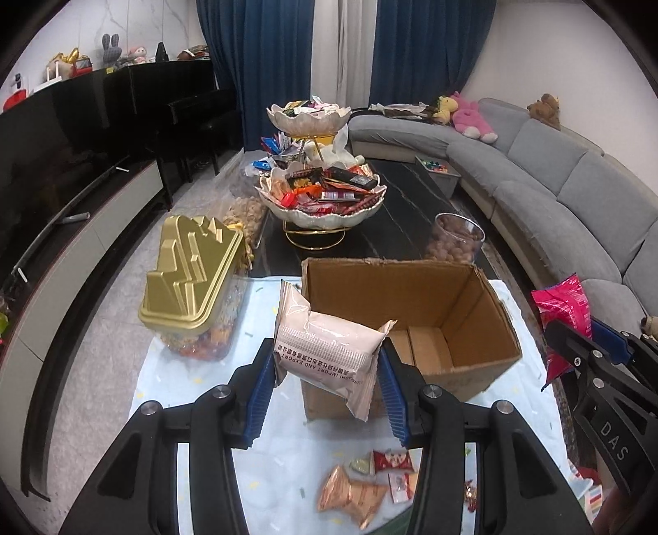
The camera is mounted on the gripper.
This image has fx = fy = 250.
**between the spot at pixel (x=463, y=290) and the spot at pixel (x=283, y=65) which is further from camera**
The spot at pixel (x=283, y=65)

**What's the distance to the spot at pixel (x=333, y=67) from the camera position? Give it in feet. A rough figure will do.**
6 feet

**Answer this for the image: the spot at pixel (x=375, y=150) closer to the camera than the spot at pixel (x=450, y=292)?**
No

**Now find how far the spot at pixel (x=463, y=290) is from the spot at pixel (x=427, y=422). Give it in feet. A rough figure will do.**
1 foot

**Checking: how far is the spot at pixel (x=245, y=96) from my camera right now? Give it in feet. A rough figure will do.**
6 feet

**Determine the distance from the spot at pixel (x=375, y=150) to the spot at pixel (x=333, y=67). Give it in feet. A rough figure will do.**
3 feet

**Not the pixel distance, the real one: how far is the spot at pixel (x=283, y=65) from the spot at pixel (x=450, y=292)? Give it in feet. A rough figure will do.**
8 feet

